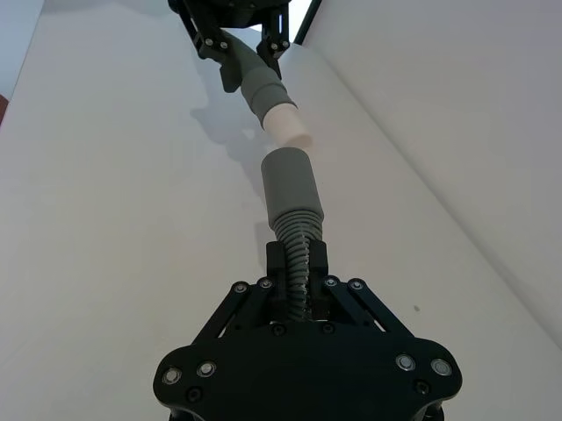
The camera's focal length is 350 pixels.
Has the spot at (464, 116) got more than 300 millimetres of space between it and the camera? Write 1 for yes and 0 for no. 1
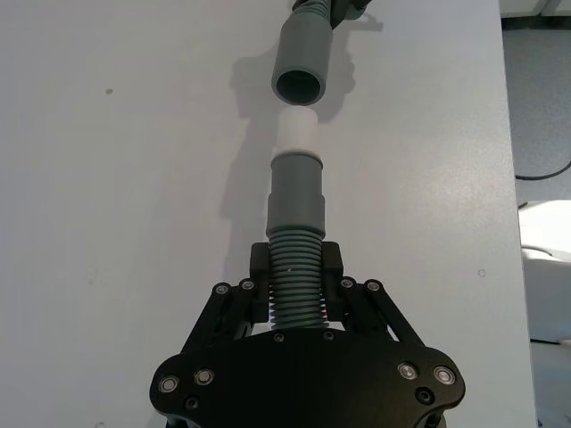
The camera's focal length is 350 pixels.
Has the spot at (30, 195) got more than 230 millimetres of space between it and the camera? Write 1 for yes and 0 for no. 1
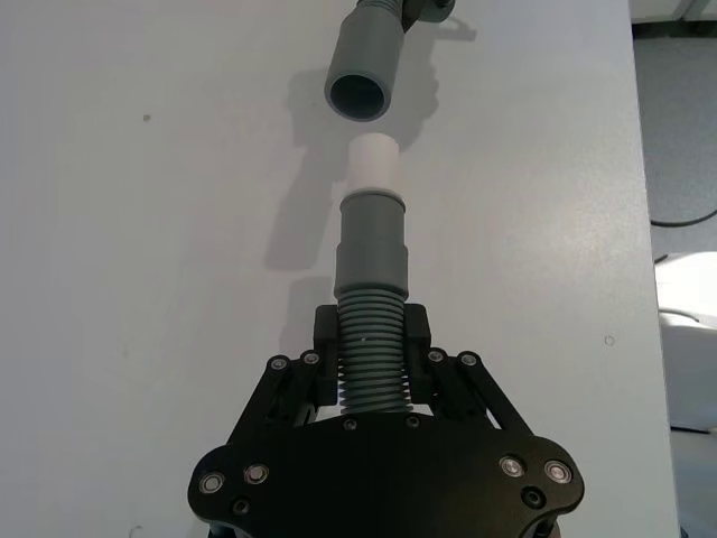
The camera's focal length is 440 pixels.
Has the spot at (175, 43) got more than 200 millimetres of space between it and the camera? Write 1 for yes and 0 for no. 1
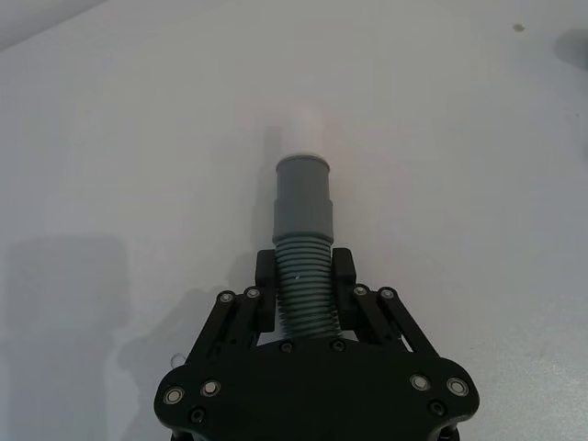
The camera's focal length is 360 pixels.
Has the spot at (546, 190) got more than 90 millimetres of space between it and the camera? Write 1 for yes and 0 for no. 1
